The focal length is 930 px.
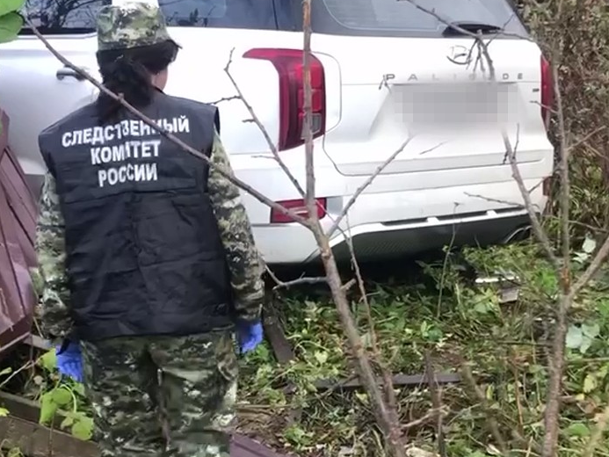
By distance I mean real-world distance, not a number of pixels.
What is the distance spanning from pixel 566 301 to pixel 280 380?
227 cm

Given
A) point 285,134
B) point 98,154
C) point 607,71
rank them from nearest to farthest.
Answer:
point 98,154 < point 285,134 < point 607,71

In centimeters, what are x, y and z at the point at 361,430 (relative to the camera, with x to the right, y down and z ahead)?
(21, 73, 339)

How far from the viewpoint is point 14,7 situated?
2.46 m

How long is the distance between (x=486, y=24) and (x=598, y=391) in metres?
1.79

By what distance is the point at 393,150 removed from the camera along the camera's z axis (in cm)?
382

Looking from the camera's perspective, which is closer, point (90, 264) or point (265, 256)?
point (90, 264)

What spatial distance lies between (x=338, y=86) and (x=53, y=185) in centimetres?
143

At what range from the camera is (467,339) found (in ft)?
13.1

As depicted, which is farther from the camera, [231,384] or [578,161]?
[578,161]

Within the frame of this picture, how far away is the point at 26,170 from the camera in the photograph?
443cm

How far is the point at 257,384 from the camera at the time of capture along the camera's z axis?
379 centimetres

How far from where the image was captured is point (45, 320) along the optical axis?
2.69 metres

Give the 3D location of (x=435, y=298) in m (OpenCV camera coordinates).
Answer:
(0.61, 0.33, 4.37)

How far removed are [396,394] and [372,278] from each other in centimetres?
111

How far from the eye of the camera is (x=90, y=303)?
2628mm

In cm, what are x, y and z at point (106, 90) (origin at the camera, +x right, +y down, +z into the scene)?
(-43, -30, 201)

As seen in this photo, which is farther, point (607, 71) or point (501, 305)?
point (607, 71)

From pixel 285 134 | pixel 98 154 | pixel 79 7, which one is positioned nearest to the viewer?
pixel 98 154

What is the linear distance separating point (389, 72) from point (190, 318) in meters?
1.63

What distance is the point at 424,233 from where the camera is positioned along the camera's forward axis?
13.3ft

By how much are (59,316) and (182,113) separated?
2.30 ft

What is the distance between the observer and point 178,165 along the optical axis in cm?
255
